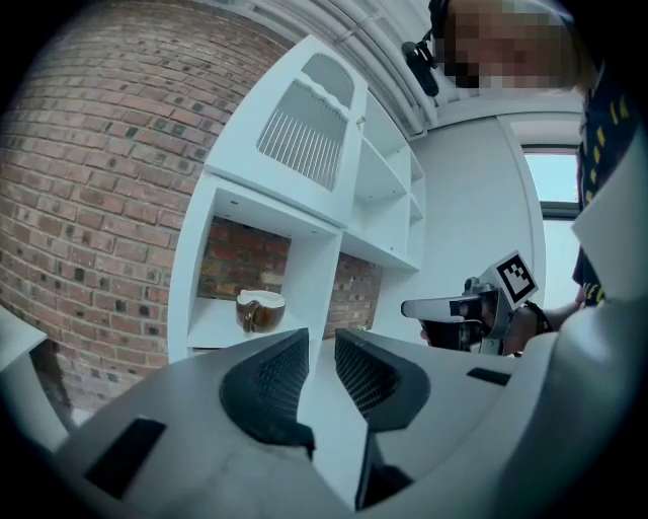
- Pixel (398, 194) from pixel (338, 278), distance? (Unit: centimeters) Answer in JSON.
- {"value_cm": 53.5}
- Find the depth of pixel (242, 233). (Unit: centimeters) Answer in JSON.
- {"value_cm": 49.9}
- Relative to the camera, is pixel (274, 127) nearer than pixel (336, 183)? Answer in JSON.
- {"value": true}
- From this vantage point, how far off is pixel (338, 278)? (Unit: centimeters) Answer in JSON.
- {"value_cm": 83.2}
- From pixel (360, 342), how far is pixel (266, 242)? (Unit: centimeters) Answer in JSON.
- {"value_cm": 54.4}
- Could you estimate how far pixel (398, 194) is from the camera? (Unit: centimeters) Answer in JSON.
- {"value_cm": 67.1}
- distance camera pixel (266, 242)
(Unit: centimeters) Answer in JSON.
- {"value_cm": 56.1}
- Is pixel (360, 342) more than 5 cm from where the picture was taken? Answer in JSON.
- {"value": true}
